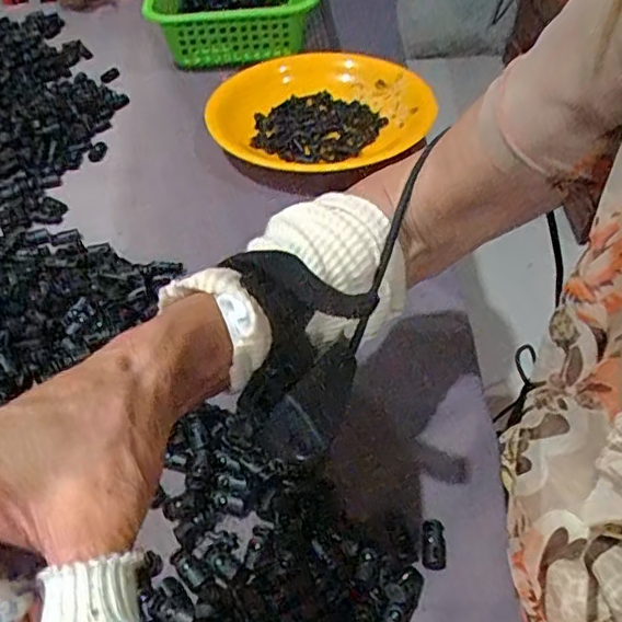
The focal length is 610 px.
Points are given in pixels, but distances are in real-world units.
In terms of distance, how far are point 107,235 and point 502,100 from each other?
415mm

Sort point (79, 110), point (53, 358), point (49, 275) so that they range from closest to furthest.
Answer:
1. point (53, 358)
2. point (49, 275)
3. point (79, 110)

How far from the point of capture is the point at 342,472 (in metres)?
0.395

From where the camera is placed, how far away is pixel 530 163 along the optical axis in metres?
0.280

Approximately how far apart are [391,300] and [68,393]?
0.680 ft

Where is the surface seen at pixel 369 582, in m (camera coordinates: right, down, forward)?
(0.033, 0.154, 0.348)

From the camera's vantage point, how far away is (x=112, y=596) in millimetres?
158

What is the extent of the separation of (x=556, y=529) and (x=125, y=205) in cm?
50.2

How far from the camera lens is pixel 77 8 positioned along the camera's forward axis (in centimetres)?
98.4

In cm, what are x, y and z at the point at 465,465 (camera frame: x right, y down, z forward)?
(10.3, 10.3, 40.7)

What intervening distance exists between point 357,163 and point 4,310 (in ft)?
1.149

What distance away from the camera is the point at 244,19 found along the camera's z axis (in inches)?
30.70

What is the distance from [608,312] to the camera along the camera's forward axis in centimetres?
28.7

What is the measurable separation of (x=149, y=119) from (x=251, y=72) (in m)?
0.137

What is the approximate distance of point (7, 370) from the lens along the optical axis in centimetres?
43.9

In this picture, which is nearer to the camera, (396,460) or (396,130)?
(396,460)

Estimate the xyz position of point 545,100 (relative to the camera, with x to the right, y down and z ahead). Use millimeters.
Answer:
(102, -92, 267)

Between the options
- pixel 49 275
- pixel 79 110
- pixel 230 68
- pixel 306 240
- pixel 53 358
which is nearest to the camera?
pixel 306 240

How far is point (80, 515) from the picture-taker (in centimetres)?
16.0

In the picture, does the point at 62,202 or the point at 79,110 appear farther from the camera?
the point at 79,110

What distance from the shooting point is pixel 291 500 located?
38.4 cm

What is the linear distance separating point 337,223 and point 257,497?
7.05 inches

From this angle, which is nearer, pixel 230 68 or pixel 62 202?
pixel 62 202
